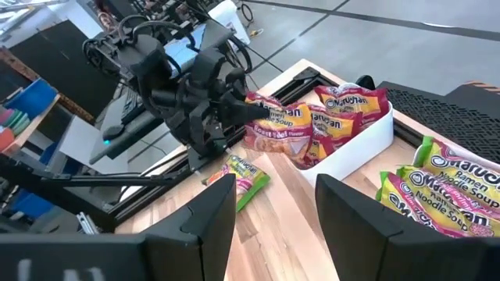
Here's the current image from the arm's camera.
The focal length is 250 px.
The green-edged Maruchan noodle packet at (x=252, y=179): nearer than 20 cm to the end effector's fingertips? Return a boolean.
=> false
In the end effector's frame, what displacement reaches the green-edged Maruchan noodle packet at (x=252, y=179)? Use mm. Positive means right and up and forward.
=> (-11, -214, 394)
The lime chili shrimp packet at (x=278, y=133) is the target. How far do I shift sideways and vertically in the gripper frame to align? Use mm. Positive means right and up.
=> (32, -79)
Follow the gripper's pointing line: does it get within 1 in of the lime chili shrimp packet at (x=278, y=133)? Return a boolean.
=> false
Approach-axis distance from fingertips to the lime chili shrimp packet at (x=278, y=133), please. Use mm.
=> 303
